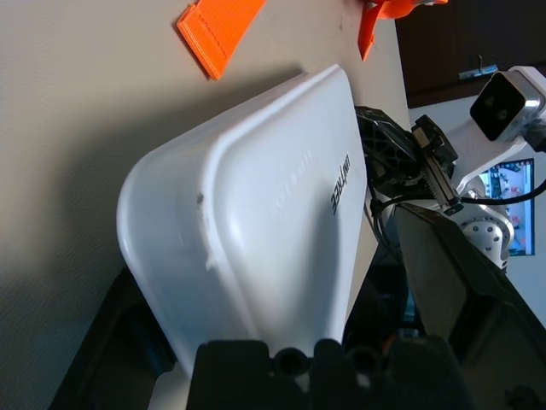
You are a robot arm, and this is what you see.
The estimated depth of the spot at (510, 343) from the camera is 3 inches.
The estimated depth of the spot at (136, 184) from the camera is 3 inches.
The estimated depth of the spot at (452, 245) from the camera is 3 inches.
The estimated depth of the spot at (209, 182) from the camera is 3 inches.
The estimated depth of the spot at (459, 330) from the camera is 3 inches.
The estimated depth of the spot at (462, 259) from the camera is 3 inches.
